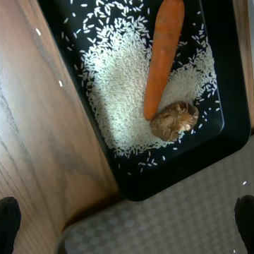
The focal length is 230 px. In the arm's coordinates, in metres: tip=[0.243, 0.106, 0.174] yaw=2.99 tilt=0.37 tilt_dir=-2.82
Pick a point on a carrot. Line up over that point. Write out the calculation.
Carrot: at (162, 56)
Where the gripper would land: (75, 112)
Error right in the image ≈ 0.092 m
Error up in the image ≈ 0.063 m
Image right, in the arm's axes = (cos(yaw), sin(yaw)) = (cos(2.99), sin(2.99)) = (-0.989, 0.151)
Image up, in the arm's axes = (-sin(yaw), cos(yaw)) = (-0.151, -0.989)
Move = error right × image right + error up × image up = 0.092 × (-0.989, 0.151) + 0.063 × (-0.151, -0.989) = (-0.101, -0.048) m
Goal = tip + move = (0.243, 0.106) + (-0.101, -0.048) = (0.142, 0.058) m
Distance to move = √((-0.101)² + (-0.048)²) = 0.112 m
Lined up to begin with (within 0.02 m)? 0.112 ≥ 0.02, so no
